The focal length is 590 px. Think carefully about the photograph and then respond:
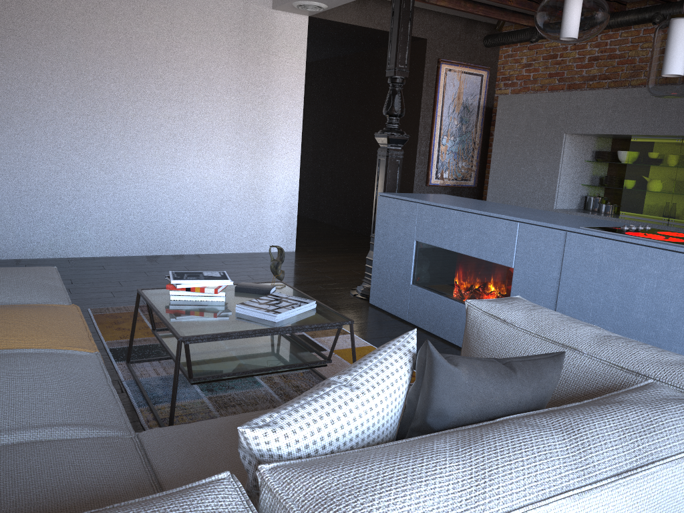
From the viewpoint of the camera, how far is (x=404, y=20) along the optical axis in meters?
4.32

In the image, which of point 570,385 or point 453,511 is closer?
point 453,511

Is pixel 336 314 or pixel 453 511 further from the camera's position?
pixel 336 314

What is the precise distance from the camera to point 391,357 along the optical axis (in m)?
1.20

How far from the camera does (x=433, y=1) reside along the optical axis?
5.90 m

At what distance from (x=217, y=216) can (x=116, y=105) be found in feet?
4.50

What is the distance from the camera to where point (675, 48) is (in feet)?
8.20

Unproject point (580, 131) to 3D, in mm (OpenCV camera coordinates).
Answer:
(2201, -1193, 5475)

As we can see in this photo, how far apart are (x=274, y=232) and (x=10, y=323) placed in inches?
162

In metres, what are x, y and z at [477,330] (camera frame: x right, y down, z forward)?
(0.45, 0.24, 1.98)

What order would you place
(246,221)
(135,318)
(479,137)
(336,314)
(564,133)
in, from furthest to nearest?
1. (479,137)
2. (246,221)
3. (564,133)
4. (135,318)
5. (336,314)

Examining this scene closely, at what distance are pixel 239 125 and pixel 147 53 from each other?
1.05 meters

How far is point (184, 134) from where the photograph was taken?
560 cm

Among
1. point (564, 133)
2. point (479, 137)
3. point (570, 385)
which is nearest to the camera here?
point (570, 385)

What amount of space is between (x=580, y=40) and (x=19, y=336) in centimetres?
288

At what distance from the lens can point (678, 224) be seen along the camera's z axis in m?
5.04

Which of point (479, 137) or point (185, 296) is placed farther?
point (479, 137)

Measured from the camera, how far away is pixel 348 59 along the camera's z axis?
324 inches

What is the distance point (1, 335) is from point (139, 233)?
3.61 m

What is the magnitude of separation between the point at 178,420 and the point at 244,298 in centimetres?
64

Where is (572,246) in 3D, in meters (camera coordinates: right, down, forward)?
(1.10, -0.07, 2.83)

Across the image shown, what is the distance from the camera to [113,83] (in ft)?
17.1

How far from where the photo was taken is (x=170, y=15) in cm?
533
